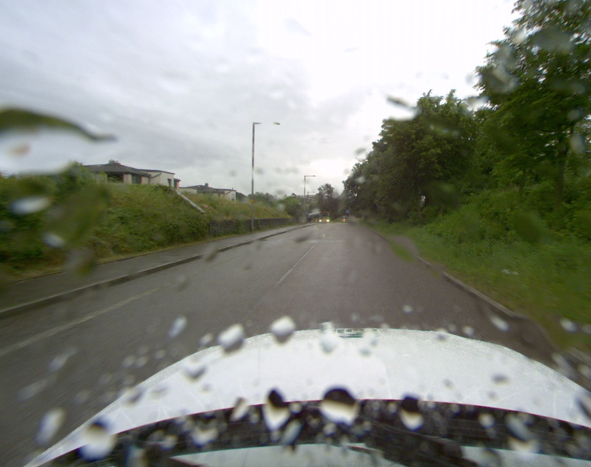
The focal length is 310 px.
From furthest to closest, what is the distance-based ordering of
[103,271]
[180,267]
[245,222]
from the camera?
1. [245,222]
2. [180,267]
3. [103,271]

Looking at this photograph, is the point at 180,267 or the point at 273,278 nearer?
the point at 273,278

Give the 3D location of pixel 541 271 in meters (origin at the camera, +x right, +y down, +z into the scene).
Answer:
(4.53, 0.72, 5.07)

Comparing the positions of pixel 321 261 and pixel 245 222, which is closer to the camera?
pixel 321 261

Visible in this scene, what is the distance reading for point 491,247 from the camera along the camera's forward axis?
298 inches

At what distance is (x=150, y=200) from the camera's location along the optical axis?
15325 millimetres

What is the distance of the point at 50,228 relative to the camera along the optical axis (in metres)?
9.47

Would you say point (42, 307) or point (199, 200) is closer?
point (42, 307)

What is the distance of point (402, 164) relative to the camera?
1806 centimetres

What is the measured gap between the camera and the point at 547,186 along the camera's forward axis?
387 inches

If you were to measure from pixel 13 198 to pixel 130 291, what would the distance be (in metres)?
4.12

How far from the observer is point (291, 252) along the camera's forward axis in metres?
11.9

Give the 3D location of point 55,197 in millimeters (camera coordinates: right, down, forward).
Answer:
(-7196, -1164, 10898)

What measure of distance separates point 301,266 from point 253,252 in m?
4.02

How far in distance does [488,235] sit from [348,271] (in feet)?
16.5

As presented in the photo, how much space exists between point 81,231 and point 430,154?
51.9 feet

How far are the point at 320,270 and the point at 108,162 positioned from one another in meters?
45.0

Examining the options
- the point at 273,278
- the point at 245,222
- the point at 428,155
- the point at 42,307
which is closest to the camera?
the point at 42,307

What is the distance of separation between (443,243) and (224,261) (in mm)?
7590

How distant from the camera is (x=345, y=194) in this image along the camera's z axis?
206ft

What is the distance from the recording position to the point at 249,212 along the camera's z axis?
2605cm

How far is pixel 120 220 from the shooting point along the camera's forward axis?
12063 mm

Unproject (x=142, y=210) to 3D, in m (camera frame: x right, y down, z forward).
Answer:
(-5.85, -0.94, 13.41)
